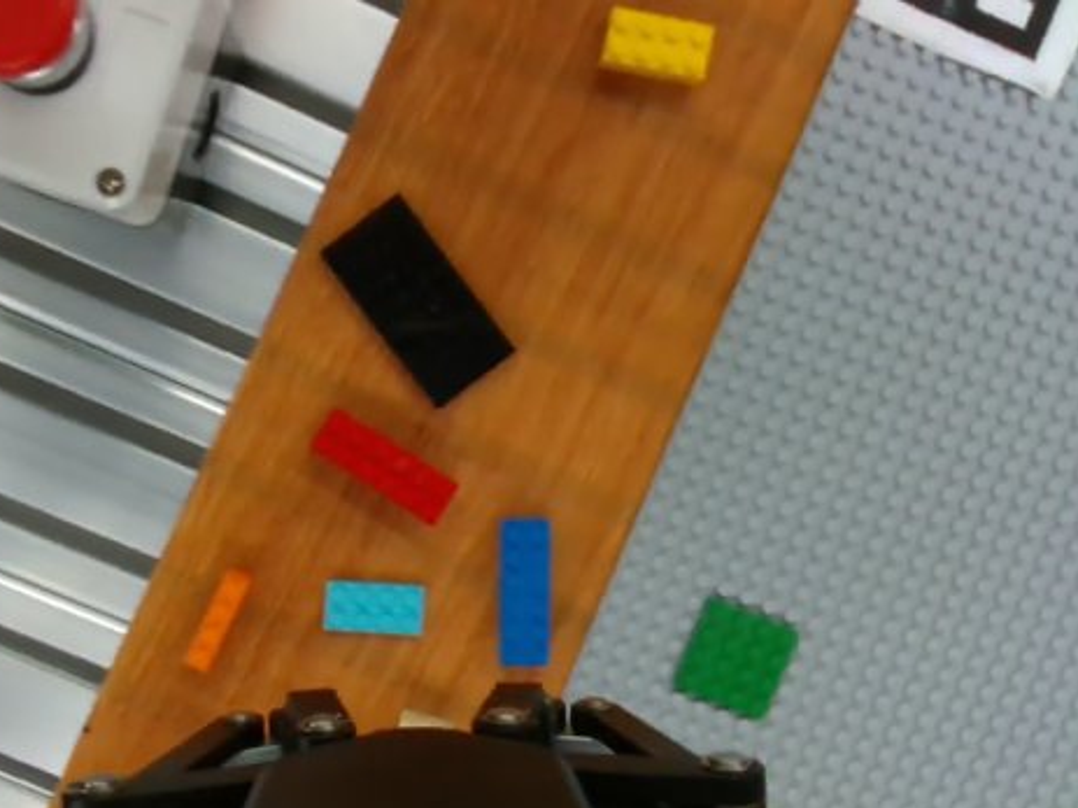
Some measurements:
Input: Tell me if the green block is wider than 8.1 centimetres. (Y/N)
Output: N.
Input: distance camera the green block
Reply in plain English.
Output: The camera is 35.0 centimetres from the green block.
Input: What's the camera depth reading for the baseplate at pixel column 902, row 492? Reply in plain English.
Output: 35.0 centimetres or so.
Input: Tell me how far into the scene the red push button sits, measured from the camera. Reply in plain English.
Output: Somewhere near 24.1 centimetres.
